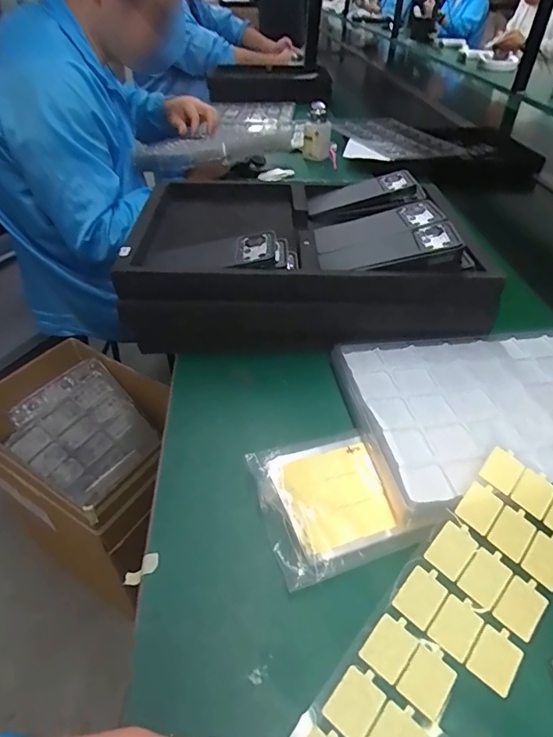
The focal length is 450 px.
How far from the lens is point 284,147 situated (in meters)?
1.071

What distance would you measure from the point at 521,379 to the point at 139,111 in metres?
1.152

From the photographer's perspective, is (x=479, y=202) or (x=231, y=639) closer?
(x=231, y=639)

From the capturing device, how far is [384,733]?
0.276 m

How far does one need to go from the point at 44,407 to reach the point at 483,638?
89.0 centimetres

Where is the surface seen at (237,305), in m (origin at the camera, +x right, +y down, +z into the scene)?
(-0.043, -0.071, 0.509)

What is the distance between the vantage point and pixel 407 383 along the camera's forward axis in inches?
18.82

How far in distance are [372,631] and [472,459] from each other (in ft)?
0.547

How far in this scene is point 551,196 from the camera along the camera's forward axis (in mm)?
1106

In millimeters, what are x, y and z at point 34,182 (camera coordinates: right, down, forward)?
(-446, -344, 838)

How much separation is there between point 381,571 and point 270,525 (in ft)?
0.304

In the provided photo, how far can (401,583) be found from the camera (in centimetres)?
33.4

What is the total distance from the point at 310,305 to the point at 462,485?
0.246 metres

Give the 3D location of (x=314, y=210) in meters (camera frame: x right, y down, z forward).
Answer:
(0.054, -0.227, 0.651)

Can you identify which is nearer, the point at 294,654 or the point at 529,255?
the point at 294,654

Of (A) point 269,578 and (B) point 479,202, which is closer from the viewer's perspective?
(A) point 269,578

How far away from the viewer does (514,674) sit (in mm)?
301

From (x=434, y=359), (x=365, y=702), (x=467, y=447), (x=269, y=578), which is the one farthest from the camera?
(x=434, y=359)

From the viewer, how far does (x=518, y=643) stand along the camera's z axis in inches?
12.37

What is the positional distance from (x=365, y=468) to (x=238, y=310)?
224 millimetres

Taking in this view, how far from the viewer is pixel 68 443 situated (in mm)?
918

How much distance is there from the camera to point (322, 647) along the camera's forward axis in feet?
1.021

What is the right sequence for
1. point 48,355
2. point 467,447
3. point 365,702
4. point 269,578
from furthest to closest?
point 48,355, point 467,447, point 269,578, point 365,702
